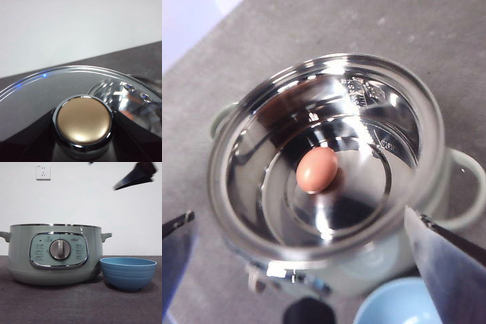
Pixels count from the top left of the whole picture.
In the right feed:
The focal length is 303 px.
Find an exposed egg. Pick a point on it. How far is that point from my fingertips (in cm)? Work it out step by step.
Where the fingertips would meet: at (304, 219), depth ≈ 13.4 cm
Exposed egg: at (317, 169), depth ≈ 33.5 cm
Ahead = object depth - fingertip depth = 33.5 - 13.4 = 20.1 cm
Right of the fingertips ≈ 1.5 cm
Down from the fingertips ≈ -1.6 cm
Straight-line distance = √(ahead² + right² + down²) = √(20.1² + 1.5² + (-1.6)²) = 20.2 cm
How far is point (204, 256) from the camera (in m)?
0.43
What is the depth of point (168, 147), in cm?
58.5
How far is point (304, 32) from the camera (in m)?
0.63
